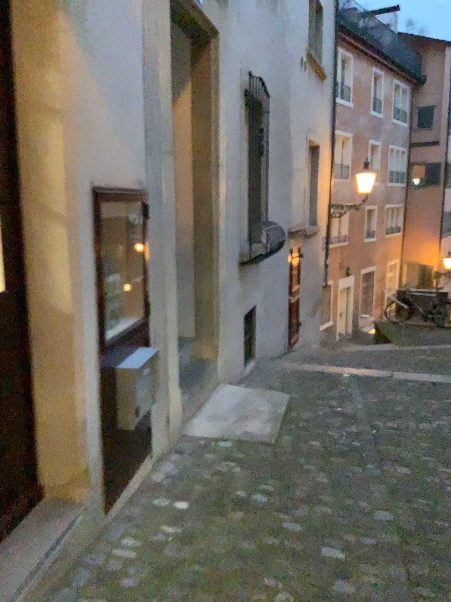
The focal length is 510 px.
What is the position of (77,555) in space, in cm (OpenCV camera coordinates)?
(-60, 106, 205)

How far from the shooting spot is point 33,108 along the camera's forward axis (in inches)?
73.0

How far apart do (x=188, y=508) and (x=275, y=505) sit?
45 cm

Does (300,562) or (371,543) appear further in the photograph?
(371,543)

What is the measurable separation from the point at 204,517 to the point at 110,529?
450 millimetres

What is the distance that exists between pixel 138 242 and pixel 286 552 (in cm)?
170

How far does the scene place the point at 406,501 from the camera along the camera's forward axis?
9.10 ft

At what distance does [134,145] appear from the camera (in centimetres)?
249

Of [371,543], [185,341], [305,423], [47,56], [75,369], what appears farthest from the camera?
[185,341]

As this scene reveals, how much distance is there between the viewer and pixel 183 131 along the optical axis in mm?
4027

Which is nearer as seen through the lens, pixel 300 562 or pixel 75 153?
pixel 75 153

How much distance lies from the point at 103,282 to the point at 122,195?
427 mm

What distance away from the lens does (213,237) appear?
14.7 ft

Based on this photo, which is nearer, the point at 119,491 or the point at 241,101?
the point at 119,491

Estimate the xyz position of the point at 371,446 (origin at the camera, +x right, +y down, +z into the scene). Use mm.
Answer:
(1020, 1059, 3514)

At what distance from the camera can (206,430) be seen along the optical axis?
355 cm

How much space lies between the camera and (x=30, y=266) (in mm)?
1943

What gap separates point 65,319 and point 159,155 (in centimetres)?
130

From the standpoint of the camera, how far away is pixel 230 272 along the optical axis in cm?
486

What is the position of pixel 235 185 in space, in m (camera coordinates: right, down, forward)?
(0.10, -1.04, 4.82)

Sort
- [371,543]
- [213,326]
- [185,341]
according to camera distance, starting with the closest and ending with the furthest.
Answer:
[371,543]
[185,341]
[213,326]

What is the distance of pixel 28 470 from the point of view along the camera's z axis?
2.08m

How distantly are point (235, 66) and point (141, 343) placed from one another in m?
3.10
